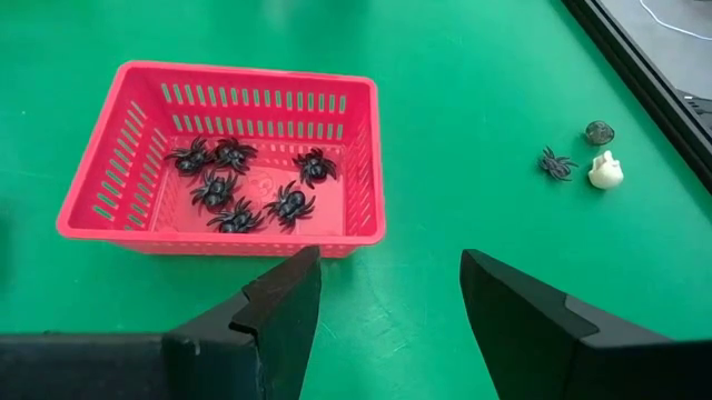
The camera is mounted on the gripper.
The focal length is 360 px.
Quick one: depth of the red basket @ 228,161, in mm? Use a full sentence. The red basket @ 228,161 sits 246 mm from the camera.
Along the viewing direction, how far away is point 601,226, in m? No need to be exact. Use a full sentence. Looking through the camera, point 601,226 is about 0.27 m away.
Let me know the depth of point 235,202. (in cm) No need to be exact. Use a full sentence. The z-distance from the camera to point 235,202 is 24 cm.
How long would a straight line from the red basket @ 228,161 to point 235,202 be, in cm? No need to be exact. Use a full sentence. The red basket @ 228,161 and point 235,202 sit about 3 cm from each other.
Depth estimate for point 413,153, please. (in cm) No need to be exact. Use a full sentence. Along the camera's viewing axis, point 413,153 is 28 cm out.
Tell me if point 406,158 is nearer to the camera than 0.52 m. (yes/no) yes
